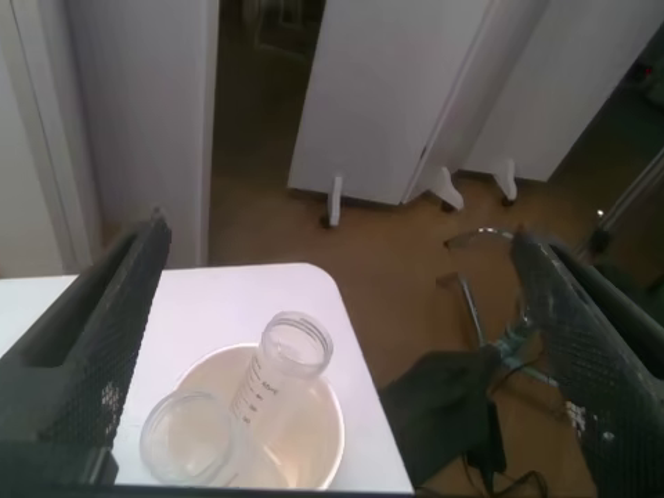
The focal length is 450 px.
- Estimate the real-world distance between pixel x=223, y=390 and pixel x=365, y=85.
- 1.18 m
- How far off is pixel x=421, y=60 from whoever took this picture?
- 1.20 m
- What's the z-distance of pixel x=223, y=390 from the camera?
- 0.20 m
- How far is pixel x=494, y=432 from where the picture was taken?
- 1.03 m
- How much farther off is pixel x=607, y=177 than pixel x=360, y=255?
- 0.70 m
